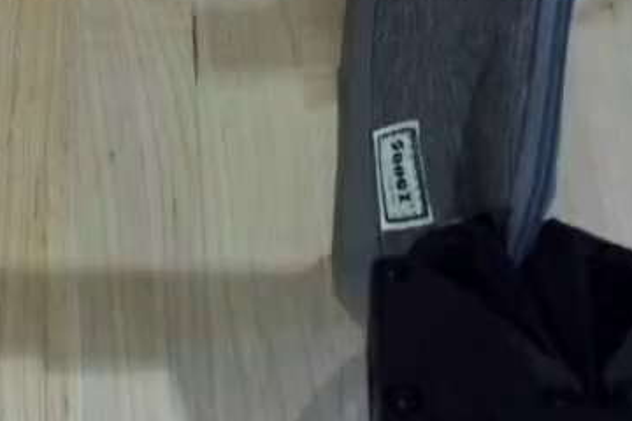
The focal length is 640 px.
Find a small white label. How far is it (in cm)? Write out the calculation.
Position in the image: (404, 202)
Edges: (392, 125), (408, 227)
Span in pixels = √((408 - 392)² + (227 - 125)²) = 103 px
True span ≈ 3.7 cm
Distance from the camera = focal length × true span / span in pixels = 640 × 3.7 / 103 = 23.0 cm
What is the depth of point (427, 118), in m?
0.22
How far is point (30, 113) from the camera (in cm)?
24.1
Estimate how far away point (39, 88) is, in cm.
24.4
